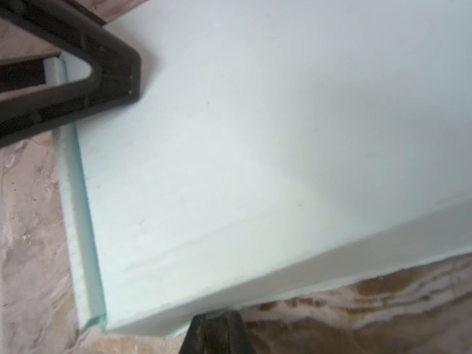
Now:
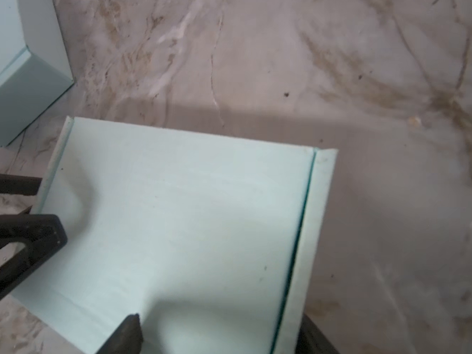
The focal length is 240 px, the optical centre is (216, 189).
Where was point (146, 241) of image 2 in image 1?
out of view
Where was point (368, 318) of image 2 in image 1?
out of view
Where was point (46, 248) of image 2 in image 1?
moved
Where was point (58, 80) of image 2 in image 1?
out of view
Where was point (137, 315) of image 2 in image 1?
moved
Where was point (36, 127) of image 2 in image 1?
out of view
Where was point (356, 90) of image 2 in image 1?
out of view
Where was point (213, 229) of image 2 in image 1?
out of view
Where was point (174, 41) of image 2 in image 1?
out of view
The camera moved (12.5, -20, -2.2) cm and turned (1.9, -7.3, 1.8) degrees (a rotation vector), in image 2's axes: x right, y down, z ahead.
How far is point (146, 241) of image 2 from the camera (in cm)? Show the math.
In image 1: out of view, so can't triangulate
Depth by eye ≈ 10.6 cm
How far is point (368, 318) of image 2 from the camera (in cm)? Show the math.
In image 1: out of view, so can't triangulate
Depth by eye ≈ 10.4 cm
